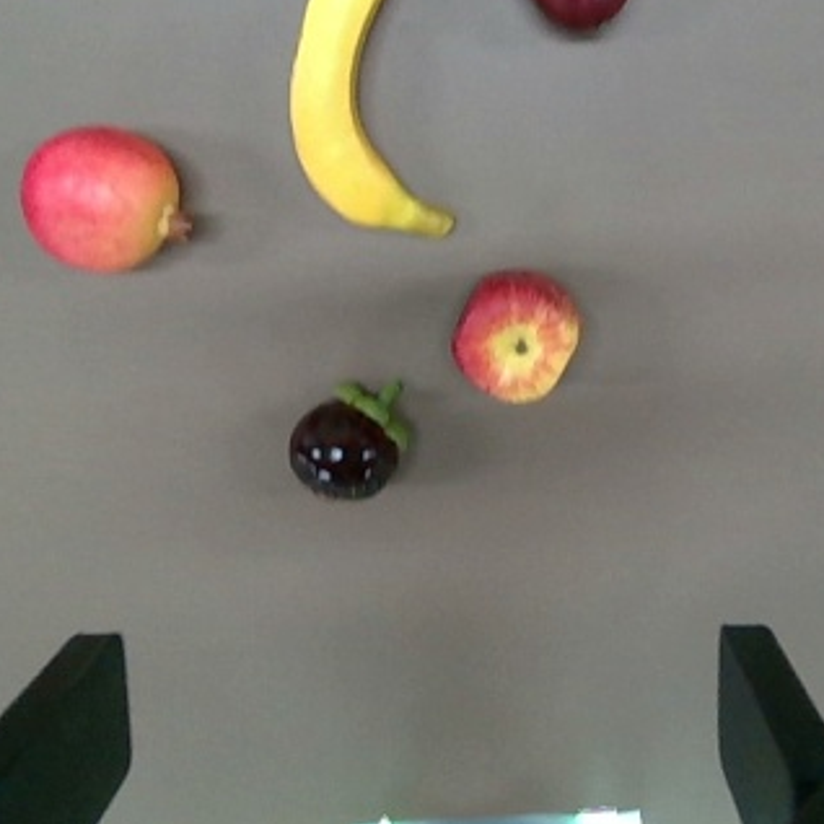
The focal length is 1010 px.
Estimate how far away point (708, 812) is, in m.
0.672
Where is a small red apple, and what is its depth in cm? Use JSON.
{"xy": [516, 327], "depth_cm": 52.4}
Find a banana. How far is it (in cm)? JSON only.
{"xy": [343, 164], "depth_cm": 53.5}
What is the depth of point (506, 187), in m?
0.568
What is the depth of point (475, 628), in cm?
63.7
